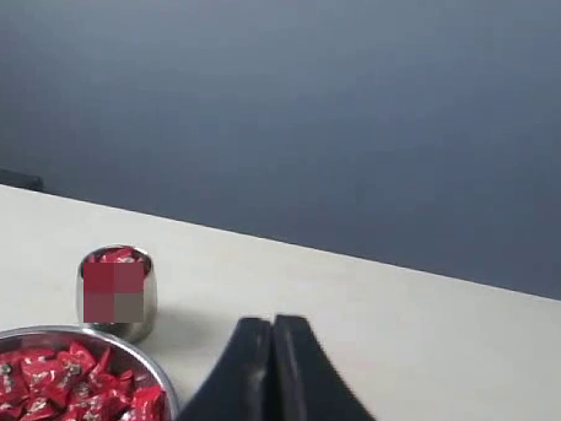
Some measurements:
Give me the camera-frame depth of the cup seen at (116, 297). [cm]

The camera is 53.1 centimeters from the cup seen at (116, 297).

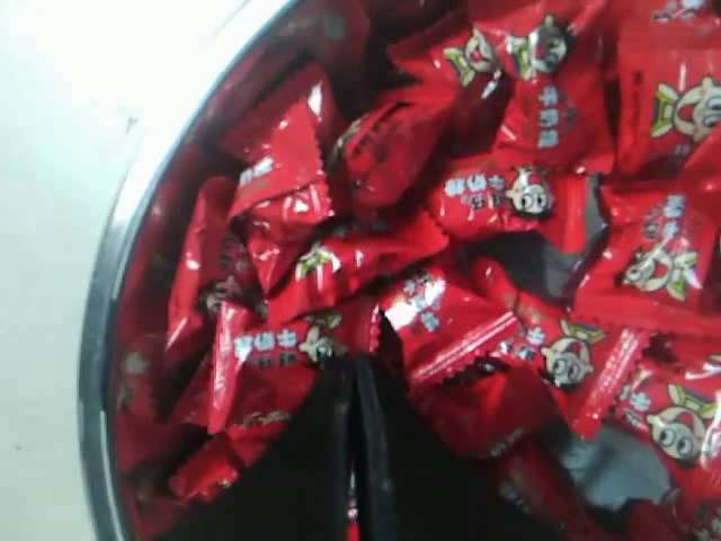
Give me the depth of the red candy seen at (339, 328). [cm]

The camera is 12.9 centimeters from the red candy seen at (339, 328).

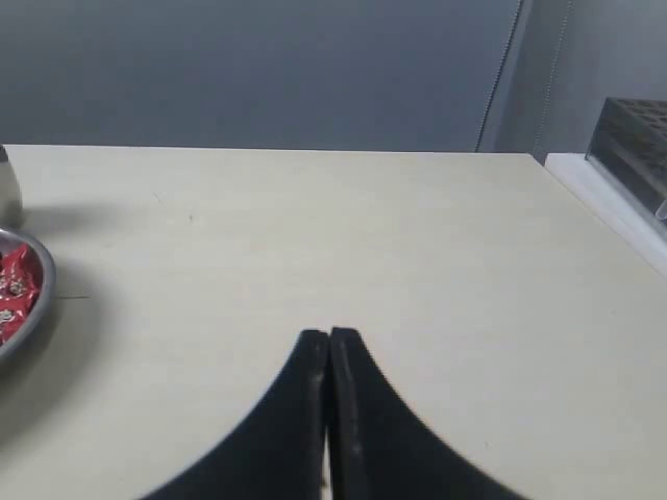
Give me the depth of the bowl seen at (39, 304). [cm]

The camera is 34.6 centimeters from the bowl seen at (39, 304).

